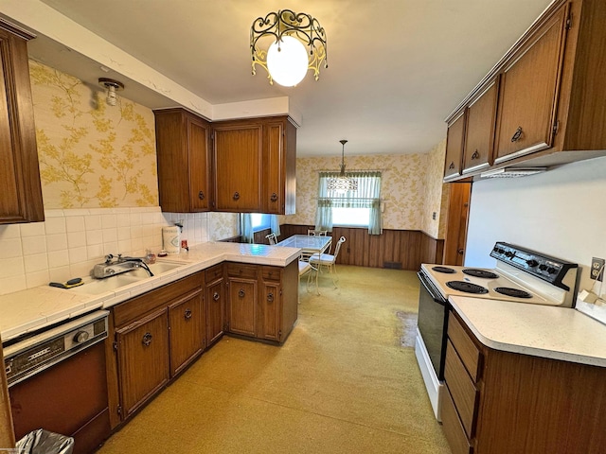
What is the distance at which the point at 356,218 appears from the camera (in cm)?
561

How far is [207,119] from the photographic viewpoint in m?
2.63

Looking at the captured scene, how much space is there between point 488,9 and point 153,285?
2.55 m

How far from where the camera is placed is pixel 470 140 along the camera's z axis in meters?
2.08

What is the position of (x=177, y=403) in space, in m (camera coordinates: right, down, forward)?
(-0.90, 1.27, 1.78)

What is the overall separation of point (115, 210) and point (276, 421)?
6.66 ft

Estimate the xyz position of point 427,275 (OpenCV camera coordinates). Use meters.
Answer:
(1.05, 0.41, 2.09)

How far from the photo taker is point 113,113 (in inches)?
79.6

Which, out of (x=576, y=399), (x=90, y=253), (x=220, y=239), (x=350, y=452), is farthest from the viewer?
(x=220, y=239)

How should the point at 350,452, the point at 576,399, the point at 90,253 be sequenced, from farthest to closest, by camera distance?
1. the point at 90,253
2. the point at 350,452
3. the point at 576,399

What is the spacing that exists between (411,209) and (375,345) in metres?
3.48

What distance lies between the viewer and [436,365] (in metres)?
1.75

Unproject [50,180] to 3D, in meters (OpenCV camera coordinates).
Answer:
(-1.69, -0.31, 1.65)

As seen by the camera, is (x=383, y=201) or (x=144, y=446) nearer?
(x=144, y=446)

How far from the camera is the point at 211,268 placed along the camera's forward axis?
236cm

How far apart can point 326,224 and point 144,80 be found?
14.2 feet

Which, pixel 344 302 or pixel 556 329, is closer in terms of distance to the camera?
pixel 556 329

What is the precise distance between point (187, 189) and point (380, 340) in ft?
8.28

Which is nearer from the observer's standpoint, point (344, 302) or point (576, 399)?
point (576, 399)

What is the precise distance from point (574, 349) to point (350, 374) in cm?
153

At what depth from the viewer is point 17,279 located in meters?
1.48

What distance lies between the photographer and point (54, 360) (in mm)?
1180

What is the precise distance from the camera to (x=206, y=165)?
106 inches
